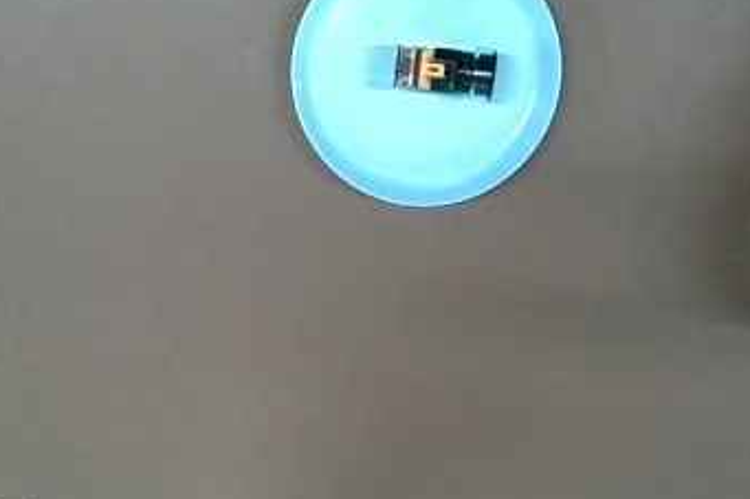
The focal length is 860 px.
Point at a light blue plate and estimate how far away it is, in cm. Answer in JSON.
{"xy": [414, 148], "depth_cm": 60.9}
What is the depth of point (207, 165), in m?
0.62
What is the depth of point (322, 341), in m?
0.65
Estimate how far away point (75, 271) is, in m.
0.65
